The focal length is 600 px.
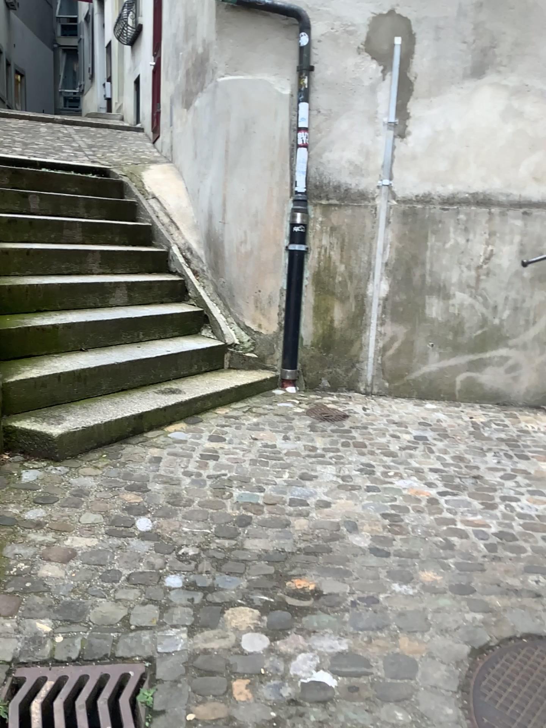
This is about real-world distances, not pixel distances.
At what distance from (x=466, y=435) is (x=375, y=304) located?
1072 mm

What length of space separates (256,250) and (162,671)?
2.93 meters

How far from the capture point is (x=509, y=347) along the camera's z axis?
4.02m

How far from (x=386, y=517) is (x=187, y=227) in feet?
10.2

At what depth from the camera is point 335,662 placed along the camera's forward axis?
1722 mm

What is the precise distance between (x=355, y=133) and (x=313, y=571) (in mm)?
2924

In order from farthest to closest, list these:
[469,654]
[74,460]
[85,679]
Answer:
1. [74,460]
2. [469,654]
3. [85,679]

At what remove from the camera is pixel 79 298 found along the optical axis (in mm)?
3934

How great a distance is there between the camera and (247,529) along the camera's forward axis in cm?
239

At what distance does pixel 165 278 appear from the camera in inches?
178

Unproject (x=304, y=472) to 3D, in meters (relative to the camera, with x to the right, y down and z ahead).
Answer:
(0.16, 0.56, 2.92)

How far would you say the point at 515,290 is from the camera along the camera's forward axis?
157 inches

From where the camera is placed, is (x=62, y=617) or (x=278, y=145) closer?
(x=62, y=617)

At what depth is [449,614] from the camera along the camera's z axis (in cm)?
195

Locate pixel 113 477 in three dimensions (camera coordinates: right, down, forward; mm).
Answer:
(-705, 543, 2695)

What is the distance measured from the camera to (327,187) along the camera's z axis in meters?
4.04

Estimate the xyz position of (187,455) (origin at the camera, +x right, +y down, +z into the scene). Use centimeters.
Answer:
(-42, 49, 299)

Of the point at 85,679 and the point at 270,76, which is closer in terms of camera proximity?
the point at 85,679

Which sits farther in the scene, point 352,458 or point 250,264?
point 250,264

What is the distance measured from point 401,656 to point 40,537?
133 centimetres

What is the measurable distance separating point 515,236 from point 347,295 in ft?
3.78

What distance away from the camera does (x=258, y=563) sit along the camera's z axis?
2178mm

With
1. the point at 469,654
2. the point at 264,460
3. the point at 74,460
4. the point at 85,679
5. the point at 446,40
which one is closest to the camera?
the point at 85,679
